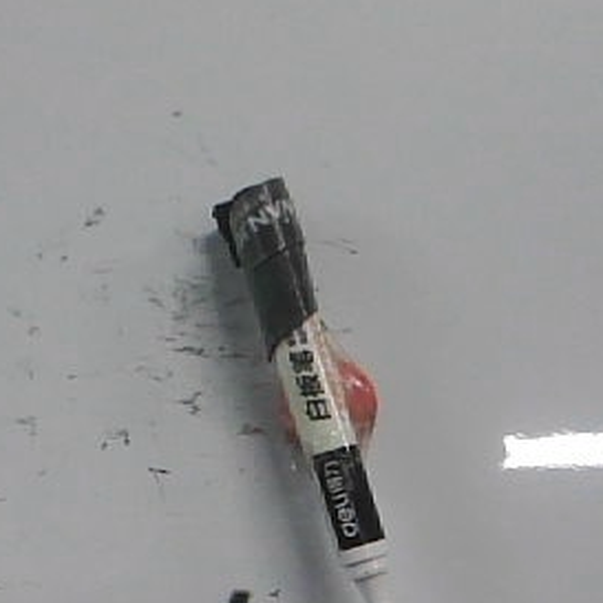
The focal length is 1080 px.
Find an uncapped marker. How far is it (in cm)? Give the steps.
Position in the image: (319, 416)
Endpoints: (245, 188), (388, 582)
Apparent size = √((388 − 245)² + (582 − 188)²) = 419 px
Actual size ≈ 12.0 cm
Depth = focal length × actual size / apparent size = 1080 × 12.0 / 419 = 30.9 cm
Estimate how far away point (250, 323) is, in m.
0.334
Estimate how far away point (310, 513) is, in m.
0.329
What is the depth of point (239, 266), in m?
0.321
